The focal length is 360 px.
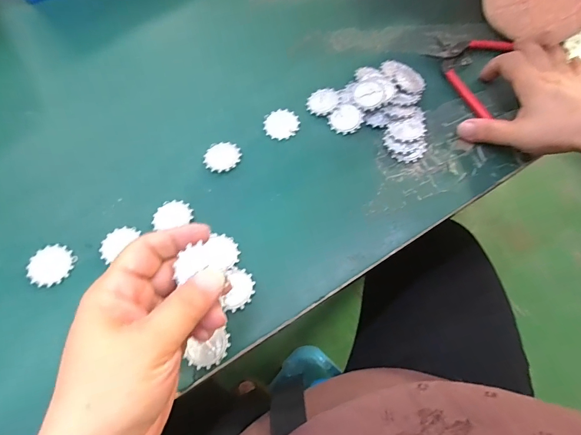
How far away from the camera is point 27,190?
0.33 m

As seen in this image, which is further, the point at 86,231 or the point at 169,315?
the point at 86,231

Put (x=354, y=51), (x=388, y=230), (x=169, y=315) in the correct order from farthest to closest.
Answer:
(x=354, y=51), (x=388, y=230), (x=169, y=315)

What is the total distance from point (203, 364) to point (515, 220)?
1.11 meters

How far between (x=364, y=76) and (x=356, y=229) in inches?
6.40

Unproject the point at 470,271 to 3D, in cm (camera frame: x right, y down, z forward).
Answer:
(24.9, 7.4, 49.1)

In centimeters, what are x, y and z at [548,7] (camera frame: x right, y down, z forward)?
(24.3, -19.8, 33.5)

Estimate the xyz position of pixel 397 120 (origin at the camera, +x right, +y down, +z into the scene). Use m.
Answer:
(0.103, -0.094, 0.342)

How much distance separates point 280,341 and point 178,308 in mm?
747

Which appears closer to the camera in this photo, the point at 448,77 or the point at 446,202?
the point at 446,202

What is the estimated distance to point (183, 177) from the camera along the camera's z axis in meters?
0.33

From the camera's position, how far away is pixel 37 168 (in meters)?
0.34

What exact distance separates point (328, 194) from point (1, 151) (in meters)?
0.33

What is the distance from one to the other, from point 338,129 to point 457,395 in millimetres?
243

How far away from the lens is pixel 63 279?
292 mm

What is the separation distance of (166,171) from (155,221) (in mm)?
52

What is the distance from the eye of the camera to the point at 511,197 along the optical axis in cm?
106.6

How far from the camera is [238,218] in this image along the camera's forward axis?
31.4 centimetres

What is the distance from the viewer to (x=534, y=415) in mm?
179

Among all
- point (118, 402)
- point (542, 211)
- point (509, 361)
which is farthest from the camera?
point (542, 211)

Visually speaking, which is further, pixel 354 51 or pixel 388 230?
pixel 354 51

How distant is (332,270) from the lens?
29.5 cm

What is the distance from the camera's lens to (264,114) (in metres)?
0.36
